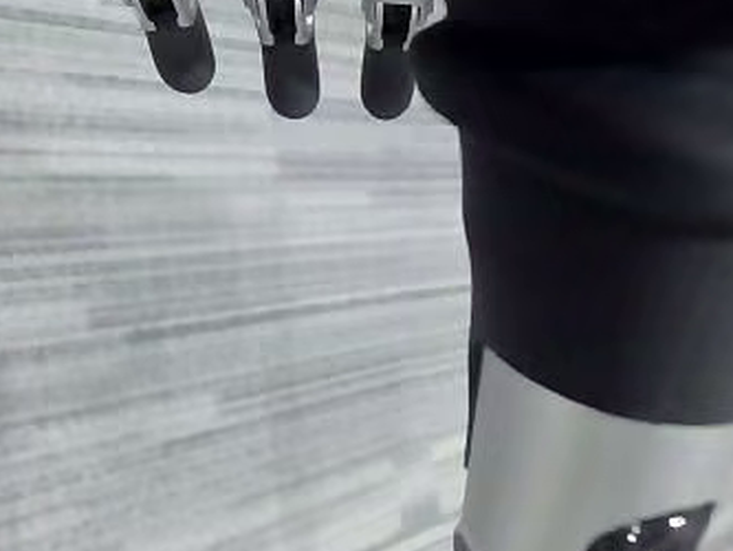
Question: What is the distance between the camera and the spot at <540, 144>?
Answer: 0.066 meters

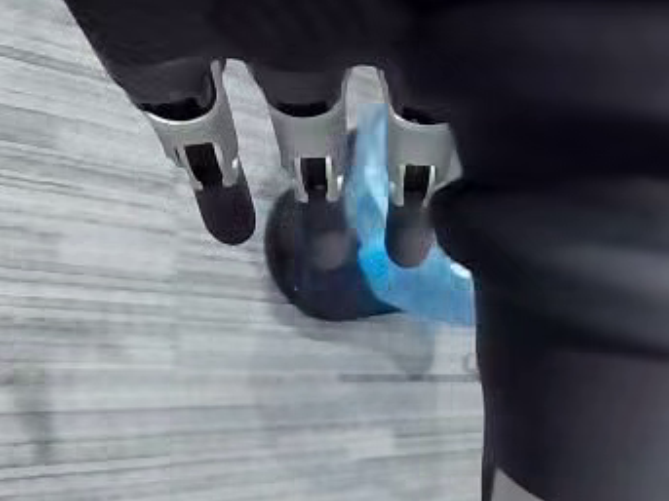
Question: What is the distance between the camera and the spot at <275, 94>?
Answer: 0.141 meters

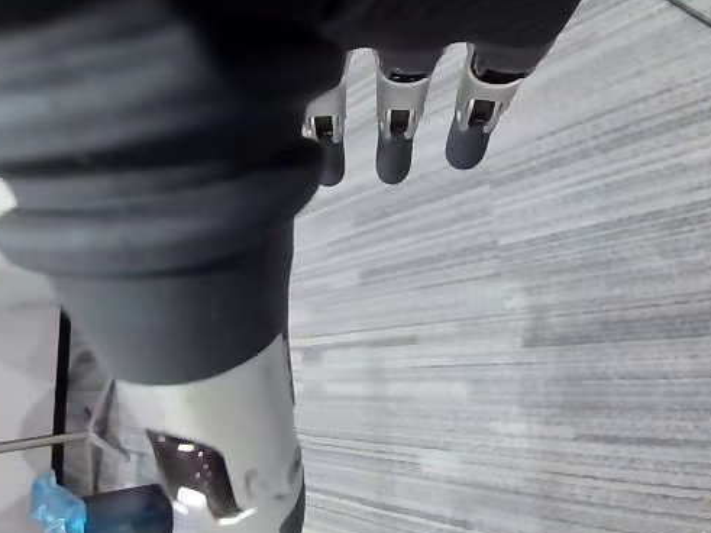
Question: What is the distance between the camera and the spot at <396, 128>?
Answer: 0.167 meters

